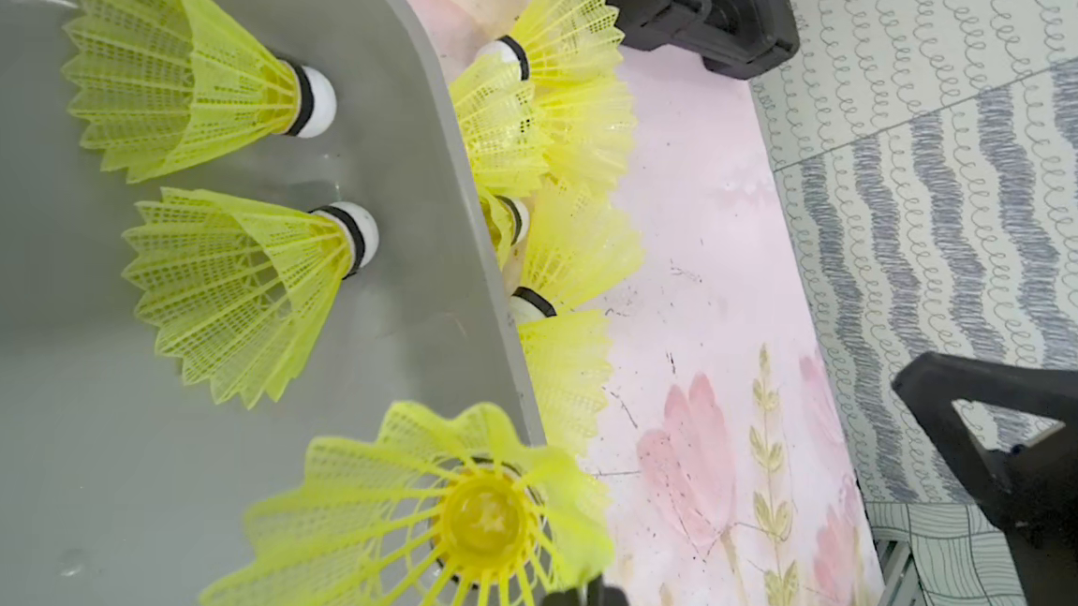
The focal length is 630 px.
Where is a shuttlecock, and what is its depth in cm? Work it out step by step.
Pixel: (228, 89)
Opposite edges: (120, 168), (230, 16)
Apparent span = √((230 − 120)² + (168 − 16)²) = 188 px
True span ≈ 5.8 cm
Distance from the camera = focal length × true span ÷ apparent span = 630 × 5.8 ÷ 188 = 19.4 cm
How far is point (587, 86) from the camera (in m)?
0.341
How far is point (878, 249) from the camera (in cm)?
63.6
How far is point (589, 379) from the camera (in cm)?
26.3
